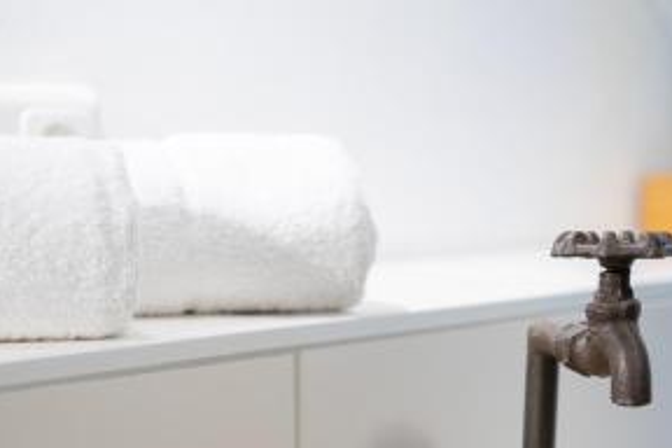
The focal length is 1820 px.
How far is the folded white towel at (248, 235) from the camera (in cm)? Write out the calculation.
Opposite edges: (136, 224), (375, 224)
True size ≈ 15.7 cm
Size in the image = 375 − 136 = 239 px
Distance = focal length × true size ÷ size in the image = 1820 × 15.7 ÷ 239 = 119.6 cm
